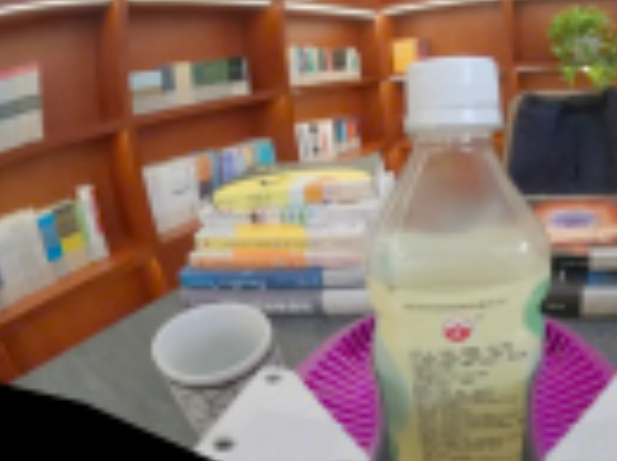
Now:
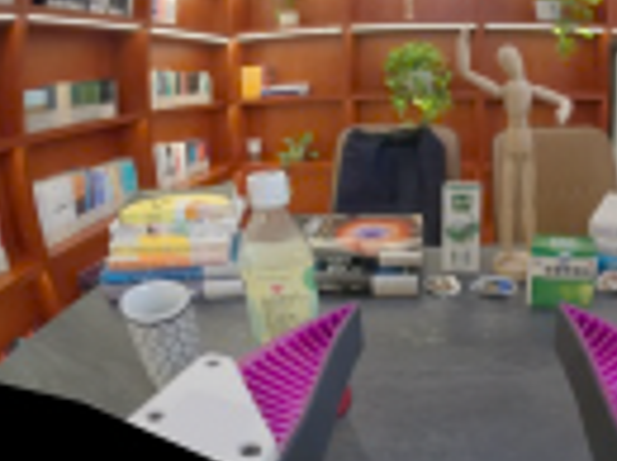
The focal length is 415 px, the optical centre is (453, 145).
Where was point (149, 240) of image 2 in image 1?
[251, 230]
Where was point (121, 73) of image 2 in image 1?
[253, 51]
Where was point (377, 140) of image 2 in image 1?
[555, 106]
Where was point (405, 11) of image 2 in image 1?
out of view
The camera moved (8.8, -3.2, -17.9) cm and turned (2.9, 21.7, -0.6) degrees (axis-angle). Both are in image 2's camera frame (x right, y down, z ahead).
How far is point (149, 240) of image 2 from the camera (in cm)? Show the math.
Match in image 1: (251, 230)
Lens distortion: too large to triangulate
Depth ≈ 47.4 cm
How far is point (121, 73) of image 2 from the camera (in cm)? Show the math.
Match in image 1: (253, 51)
Lens distortion: too large to triangulate
Depth ≈ 149.9 cm
